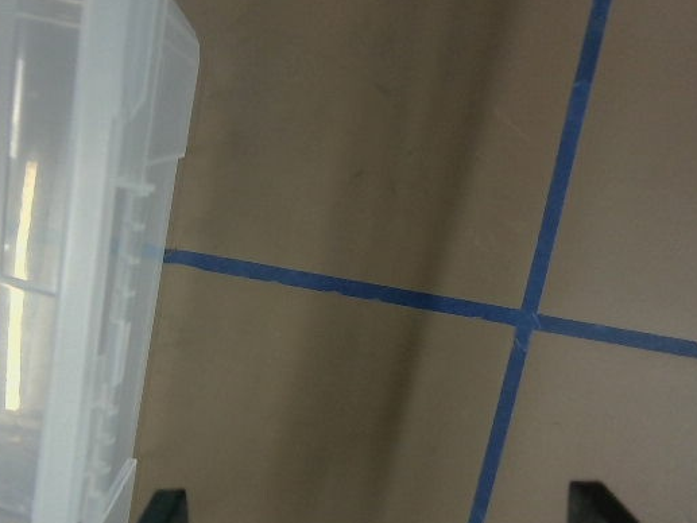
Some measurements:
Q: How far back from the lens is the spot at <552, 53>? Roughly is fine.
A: 35 cm.
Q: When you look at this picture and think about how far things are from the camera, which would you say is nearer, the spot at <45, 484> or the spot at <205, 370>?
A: The spot at <45, 484>.
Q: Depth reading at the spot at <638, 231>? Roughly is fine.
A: 36 cm.
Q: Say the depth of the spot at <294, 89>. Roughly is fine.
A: 35 cm.
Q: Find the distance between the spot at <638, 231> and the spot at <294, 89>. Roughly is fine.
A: 21 cm.
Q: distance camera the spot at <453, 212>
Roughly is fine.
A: 36 cm.
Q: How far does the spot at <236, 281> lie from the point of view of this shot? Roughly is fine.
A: 37 cm.
